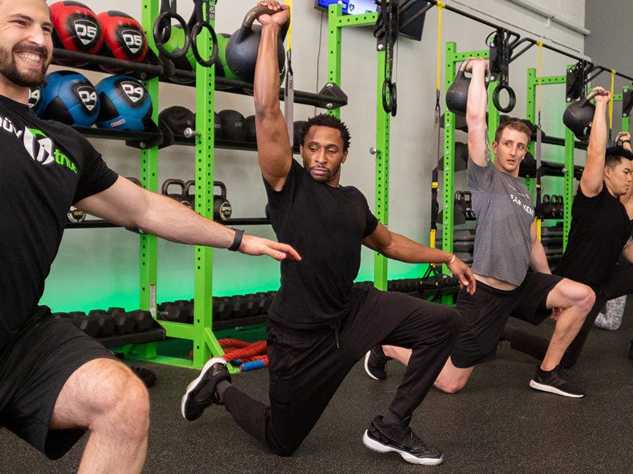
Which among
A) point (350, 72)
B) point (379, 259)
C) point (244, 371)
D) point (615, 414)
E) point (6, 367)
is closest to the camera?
point (6, 367)

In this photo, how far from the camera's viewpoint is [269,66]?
2366 millimetres

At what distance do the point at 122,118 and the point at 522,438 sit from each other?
203 cm

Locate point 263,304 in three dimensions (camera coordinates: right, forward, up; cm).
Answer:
(-26, 438, -33)

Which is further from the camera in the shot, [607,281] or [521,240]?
[607,281]

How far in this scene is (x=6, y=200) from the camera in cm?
143

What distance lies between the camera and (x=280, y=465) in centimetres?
251

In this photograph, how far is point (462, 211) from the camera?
6152 millimetres

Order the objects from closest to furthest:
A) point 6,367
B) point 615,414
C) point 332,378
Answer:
point 6,367
point 332,378
point 615,414

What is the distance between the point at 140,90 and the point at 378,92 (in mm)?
1935

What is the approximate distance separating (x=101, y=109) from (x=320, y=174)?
1377 mm

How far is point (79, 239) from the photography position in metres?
4.27

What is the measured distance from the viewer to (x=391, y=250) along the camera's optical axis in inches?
112

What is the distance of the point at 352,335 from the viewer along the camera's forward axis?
2.59m

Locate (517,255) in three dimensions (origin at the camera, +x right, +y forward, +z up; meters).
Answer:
(0.77, 3.37, -0.07)

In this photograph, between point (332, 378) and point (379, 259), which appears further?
point (379, 259)

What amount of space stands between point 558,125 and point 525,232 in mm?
5483

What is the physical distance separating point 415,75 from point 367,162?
0.87m

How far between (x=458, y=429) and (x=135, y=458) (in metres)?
1.73

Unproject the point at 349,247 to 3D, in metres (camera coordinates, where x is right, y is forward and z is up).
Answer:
(0.10, 2.60, -0.03)

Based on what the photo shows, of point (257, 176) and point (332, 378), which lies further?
point (257, 176)

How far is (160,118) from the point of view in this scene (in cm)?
396

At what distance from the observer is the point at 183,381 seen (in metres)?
3.65
